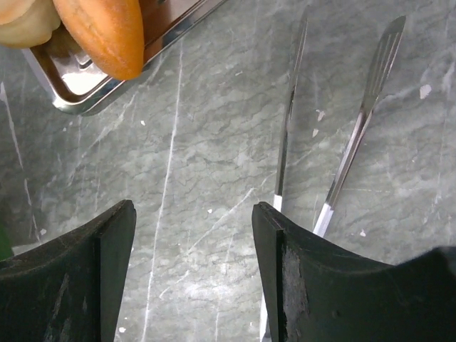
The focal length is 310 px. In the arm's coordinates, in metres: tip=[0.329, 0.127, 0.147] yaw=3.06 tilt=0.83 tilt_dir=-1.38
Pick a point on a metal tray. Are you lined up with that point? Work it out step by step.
Metal tray: at (80, 89)
Where the gripper would land if lowered vertically: (242, 178)
Gap right in the image ≈ -0.169 m
Gap up in the image ≈ 0.087 m
Image right, in the arm's axes = (cos(yaw), sin(yaw)) = (cos(3.06), sin(3.06)) = (-0.997, 0.082)
Image up, in the arm's axes = (-sin(yaw), cos(yaw)) = (-0.082, -0.997)
Move = gap right × image right + gap up × image up = -0.169 × (-0.997, 0.082) + 0.087 × (-0.082, -0.997) = (0.161, -0.101) m
New position = tip + move = (0.329, 0.127) + (0.161, -0.101) = (0.490, 0.026) m
Distance to move = √(0.161² + (-0.101)²) = 0.190 m
Lined up (within 0.02 m)? 0.190 ≥ 0.02, so no
